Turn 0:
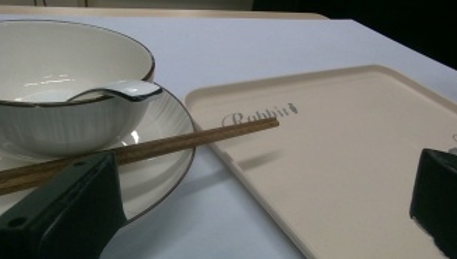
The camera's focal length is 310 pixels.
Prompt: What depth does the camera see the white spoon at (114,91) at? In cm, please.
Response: 14.2

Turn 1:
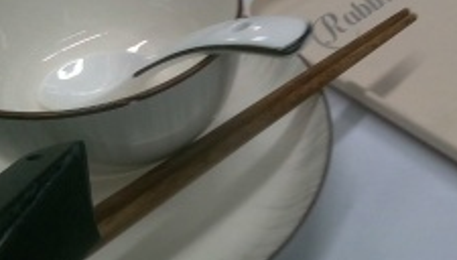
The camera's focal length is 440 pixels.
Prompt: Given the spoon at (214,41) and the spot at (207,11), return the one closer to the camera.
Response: spoon at (214,41)

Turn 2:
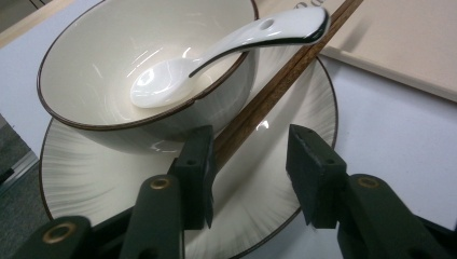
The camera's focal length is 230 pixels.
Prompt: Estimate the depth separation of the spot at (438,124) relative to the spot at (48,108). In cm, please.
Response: 3.8

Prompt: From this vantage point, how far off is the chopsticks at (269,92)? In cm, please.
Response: 13.3

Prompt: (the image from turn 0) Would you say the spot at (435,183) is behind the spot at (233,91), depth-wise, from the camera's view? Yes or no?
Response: no

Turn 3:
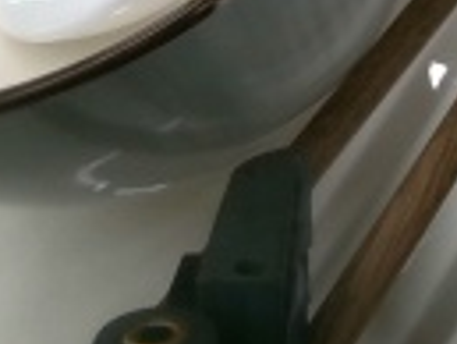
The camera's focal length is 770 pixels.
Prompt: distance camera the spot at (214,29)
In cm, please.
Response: 8.5

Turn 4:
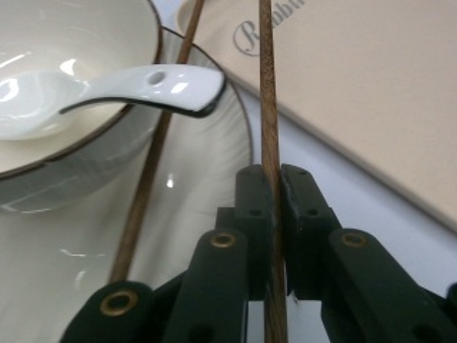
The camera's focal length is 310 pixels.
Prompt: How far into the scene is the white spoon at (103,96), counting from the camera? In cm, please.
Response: 9.9

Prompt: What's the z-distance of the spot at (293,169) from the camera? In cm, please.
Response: 10.5

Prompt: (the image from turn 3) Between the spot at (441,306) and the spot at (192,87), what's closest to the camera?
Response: spot at (192,87)

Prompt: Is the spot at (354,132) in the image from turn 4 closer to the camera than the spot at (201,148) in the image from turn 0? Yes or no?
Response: yes

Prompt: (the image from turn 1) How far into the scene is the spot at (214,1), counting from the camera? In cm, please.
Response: 18.2

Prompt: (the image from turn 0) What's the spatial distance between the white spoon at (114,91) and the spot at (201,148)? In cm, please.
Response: 12.1

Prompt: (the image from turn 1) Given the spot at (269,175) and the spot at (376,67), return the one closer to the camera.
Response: spot at (269,175)

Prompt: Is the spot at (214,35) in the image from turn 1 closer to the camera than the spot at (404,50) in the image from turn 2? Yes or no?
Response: yes

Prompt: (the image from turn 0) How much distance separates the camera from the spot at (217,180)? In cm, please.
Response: 22.9

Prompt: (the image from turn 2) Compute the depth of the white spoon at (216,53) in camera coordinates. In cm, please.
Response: 10.5

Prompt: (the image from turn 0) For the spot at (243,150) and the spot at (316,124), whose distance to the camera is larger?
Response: spot at (316,124)

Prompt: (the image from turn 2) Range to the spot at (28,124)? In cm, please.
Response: 20.8

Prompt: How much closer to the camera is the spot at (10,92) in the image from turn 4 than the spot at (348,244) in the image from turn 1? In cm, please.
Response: 2.7

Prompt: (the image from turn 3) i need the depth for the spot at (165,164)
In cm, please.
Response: 10.1

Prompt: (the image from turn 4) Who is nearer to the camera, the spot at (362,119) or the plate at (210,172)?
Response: plate at (210,172)

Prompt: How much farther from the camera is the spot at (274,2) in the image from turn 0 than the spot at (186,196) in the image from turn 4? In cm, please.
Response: 132.6

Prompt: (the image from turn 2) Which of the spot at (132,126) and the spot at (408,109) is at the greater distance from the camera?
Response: spot at (408,109)

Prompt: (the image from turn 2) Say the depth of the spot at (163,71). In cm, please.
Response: 16.2

